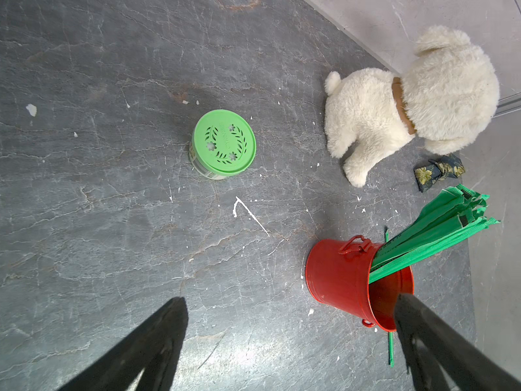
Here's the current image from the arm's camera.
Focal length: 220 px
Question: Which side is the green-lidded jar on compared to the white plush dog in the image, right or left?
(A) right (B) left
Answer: B

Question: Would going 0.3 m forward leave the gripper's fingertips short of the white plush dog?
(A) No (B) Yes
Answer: A

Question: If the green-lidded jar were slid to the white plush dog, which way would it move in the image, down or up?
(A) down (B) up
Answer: B

